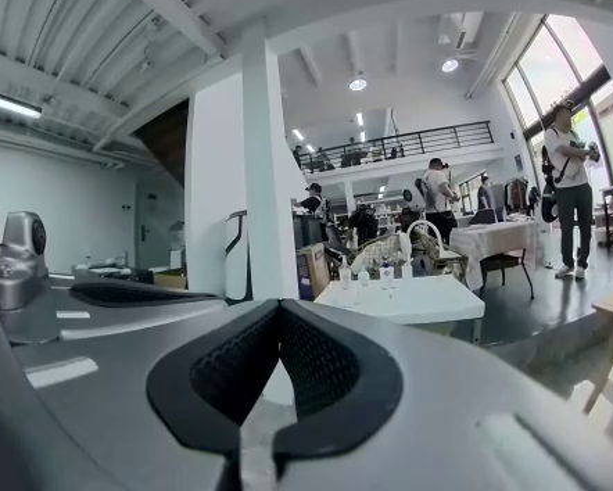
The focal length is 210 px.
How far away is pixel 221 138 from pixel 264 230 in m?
1.515

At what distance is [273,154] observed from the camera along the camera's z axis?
125.6 cm

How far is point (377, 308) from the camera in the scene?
1.033 meters

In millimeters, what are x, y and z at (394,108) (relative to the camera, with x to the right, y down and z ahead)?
(3178, -4480, 6014)

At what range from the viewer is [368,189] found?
7171 millimetres

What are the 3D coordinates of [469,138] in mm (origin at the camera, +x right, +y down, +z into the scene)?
(5496, -3177, 5502)

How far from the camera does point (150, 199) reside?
394.7 centimetres

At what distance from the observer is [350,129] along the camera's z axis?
6.833 metres

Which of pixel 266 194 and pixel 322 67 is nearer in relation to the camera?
pixel 266 194

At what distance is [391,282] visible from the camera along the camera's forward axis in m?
1.226

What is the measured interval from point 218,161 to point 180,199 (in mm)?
3241

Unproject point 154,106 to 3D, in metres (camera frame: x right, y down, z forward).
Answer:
(-1.806, -1.601, 1.734)

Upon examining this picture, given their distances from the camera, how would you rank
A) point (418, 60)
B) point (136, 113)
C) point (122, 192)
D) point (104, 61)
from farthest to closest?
point (418, 60)
point (122, 192)
point (136, 113)
point (104, 61)

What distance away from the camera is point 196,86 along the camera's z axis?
1.602m

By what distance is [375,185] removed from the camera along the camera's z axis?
7.047m

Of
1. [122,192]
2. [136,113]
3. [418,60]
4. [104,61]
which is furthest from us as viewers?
[418,60]

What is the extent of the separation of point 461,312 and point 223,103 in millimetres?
2846

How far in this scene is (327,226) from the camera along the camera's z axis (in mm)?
3181

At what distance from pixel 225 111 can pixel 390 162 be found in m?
5.863

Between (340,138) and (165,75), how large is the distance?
21.648ft

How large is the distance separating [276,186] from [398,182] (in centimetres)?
668.2

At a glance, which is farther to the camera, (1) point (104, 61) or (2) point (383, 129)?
(2) point (383, 129)

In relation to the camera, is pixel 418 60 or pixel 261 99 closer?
pixel 261 99
